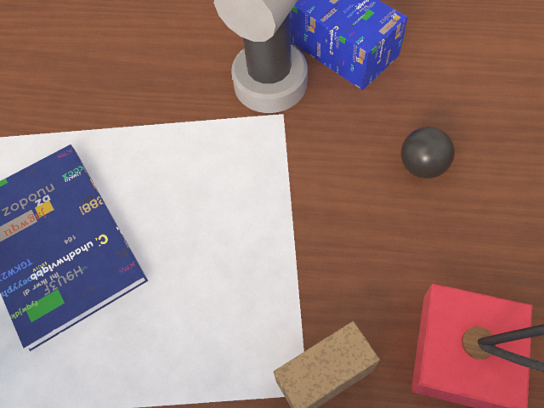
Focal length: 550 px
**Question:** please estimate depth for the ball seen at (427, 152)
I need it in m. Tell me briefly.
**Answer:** It's about 0.572 m away.

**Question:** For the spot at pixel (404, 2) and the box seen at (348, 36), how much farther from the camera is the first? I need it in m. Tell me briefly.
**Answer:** 0.108 m.

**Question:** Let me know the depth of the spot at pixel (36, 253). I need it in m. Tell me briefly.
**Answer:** I'd estimate 0.583 m.

